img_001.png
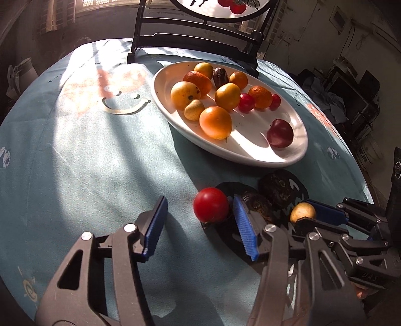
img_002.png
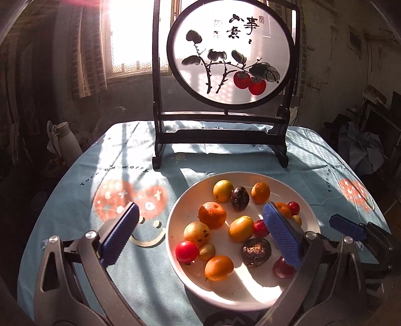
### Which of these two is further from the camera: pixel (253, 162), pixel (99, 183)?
I'd go with pixel (253, 162).

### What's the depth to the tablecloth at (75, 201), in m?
0.236 meters from the camera.

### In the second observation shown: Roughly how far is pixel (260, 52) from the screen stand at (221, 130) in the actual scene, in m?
About 0.226 meters.

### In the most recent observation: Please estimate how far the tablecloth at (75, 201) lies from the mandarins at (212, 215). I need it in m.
Somewhere around 0.280 meters.

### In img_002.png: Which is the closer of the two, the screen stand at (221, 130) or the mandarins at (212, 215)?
Looks like the mandarins.

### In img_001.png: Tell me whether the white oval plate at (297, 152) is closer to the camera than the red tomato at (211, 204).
No

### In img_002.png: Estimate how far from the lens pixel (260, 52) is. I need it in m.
Close to 0.267 meters.

